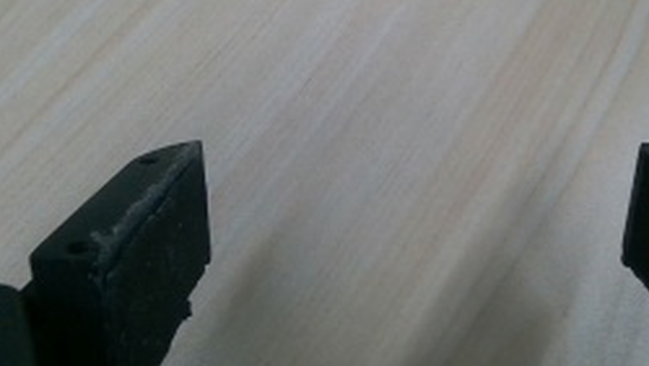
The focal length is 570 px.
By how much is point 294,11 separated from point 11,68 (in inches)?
2.77

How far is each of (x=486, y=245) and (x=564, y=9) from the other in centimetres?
7.1

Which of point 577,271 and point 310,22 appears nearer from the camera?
point 577,271

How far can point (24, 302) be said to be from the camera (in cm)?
6.8

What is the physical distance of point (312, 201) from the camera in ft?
0.420

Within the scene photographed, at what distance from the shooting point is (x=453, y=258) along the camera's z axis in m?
0.123

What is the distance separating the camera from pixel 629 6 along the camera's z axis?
146 mm

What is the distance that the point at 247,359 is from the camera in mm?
116

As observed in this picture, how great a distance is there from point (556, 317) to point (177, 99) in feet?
0.324

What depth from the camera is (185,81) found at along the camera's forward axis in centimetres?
13.8

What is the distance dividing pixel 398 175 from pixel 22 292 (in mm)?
82

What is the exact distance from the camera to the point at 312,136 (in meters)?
0.134

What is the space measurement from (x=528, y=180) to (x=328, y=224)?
0.048m

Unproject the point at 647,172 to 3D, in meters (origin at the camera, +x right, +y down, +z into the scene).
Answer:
(0.051, -0.002, 0.085)

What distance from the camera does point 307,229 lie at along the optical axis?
12.6cm

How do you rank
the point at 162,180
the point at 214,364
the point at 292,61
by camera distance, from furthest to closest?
the point at 292,61 → the point at 214,364 → the point at 162,180

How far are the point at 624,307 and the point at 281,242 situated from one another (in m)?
0.075

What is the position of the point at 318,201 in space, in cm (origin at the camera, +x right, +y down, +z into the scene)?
(-0.1, 0.4, 12.8)

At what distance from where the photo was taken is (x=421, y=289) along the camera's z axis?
0.120 meters

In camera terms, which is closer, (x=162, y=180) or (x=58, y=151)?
(x=162, y=180)

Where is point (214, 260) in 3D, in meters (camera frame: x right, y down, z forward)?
(-0.023, 0.016, 0.124)

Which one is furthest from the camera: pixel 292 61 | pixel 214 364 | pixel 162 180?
pixel 292 61
